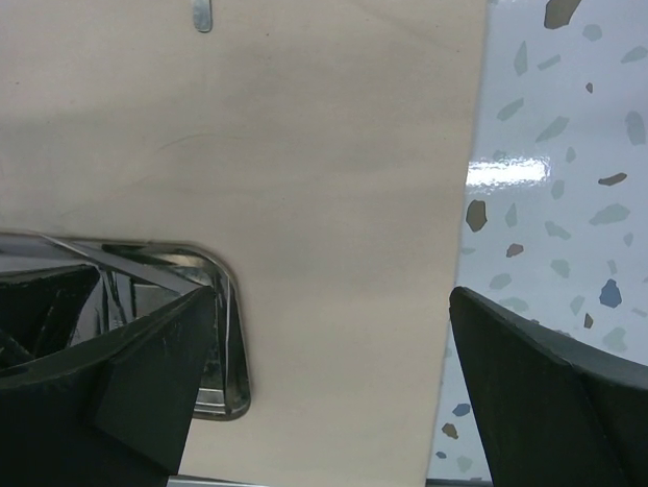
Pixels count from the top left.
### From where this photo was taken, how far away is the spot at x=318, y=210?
about 260 mm

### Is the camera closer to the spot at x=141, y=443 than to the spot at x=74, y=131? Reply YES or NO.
YES

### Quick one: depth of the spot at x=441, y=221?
about 251 mm

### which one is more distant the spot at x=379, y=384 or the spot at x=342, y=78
the spot at x=379, y=384

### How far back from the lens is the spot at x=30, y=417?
about 61 mm

